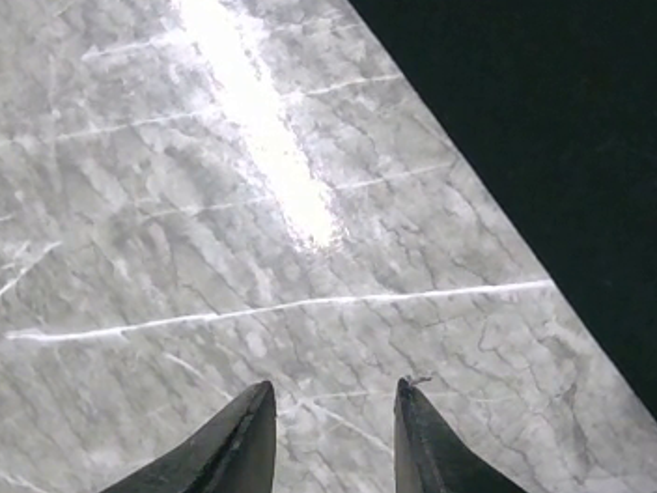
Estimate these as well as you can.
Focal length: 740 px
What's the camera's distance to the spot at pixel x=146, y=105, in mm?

286

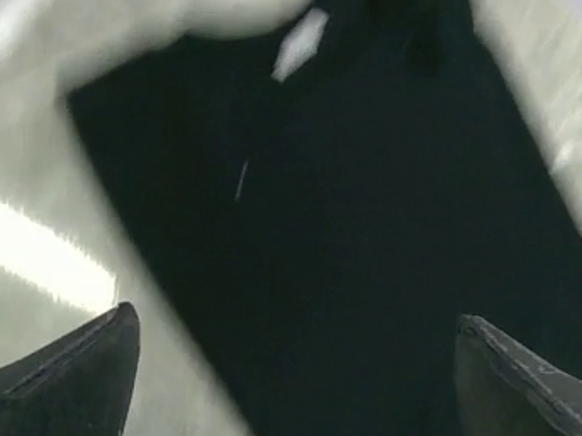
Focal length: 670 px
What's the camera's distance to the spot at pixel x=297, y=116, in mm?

420

